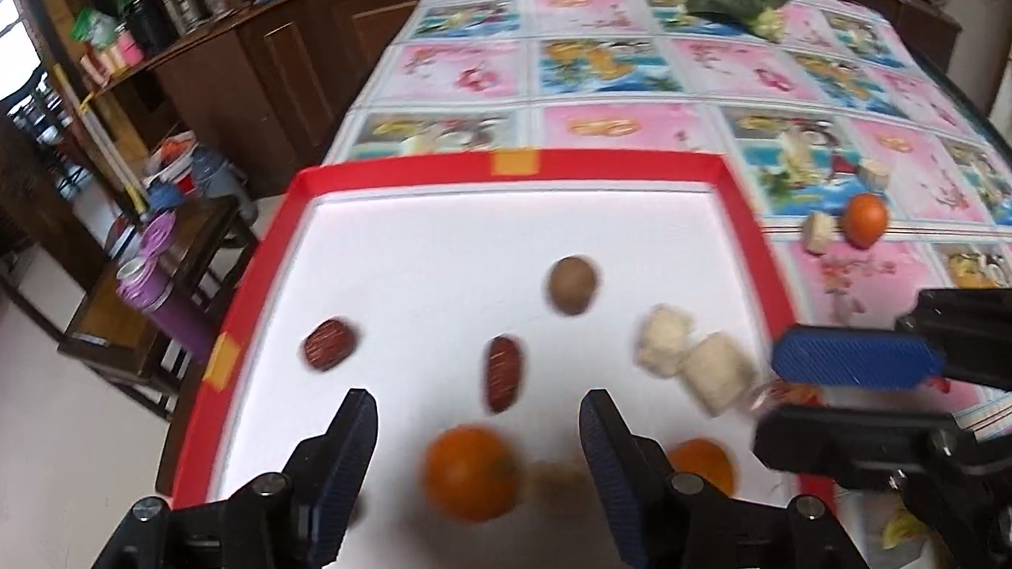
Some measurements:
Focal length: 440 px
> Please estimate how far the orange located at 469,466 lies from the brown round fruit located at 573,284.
Approximately 9.0 centimeters.
